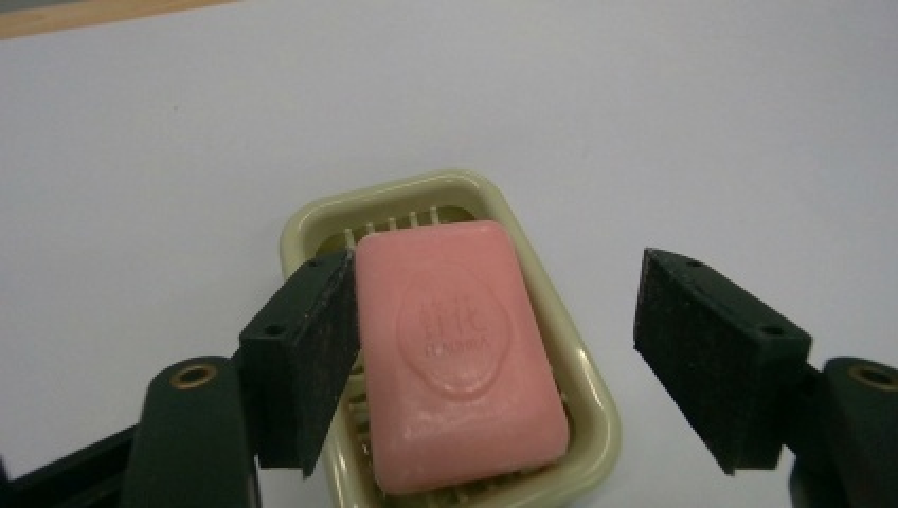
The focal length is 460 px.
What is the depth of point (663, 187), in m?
0.226
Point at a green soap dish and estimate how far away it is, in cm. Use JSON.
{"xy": [443, 195], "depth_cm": 18.2}
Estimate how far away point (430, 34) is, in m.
0.282
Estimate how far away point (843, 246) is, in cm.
21.2
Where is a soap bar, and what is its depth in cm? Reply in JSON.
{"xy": [467, 411], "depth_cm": 11.7}
